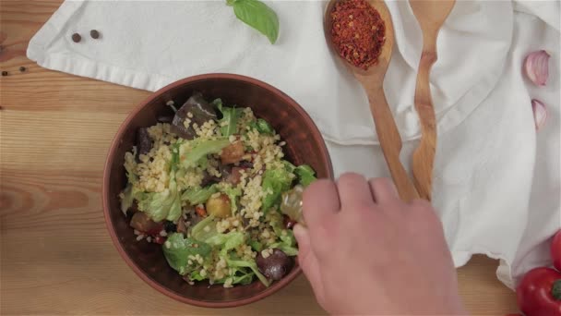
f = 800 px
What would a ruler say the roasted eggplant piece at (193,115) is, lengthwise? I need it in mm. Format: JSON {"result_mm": 36}
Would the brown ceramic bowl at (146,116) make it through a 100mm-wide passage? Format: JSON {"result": false}
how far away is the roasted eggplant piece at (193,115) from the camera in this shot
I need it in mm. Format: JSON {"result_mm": 642}
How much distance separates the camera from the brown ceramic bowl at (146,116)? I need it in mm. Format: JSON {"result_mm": 635}
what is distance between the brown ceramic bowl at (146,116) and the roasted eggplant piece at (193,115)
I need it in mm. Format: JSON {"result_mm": 37}
